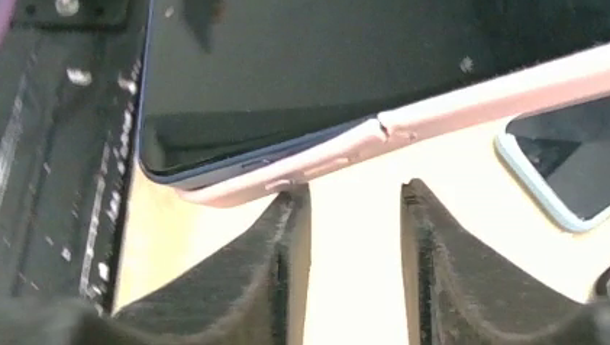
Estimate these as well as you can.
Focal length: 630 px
The spot at pixel (89,276) nearer to the lens than the spot at pixel (403,141)? Write 1 for yes and 0 for no.
Answer: 0
Determine whether the spot at pixel (549,237) is positioned farther from the camera than the spot at pixel (436,115). Write 1 for yes and 0 for no.
Answer: 1
Length of the straight line joining the spot at pixel (449,251) and the spot at pixel (500,212)? Round it. Say it as you would aloud.
Answer: Twenty-five centimetres.
Which one's nearer, the spot at pixel (500,212) or the spot at pixel (449,251)?
Answer: The spot at pixel (449,251).
How far is the spot at pixel (516,150) from me, looking through this camera? Round it. Say it as you would aloud.
Answer: Thirty-four centimetres.
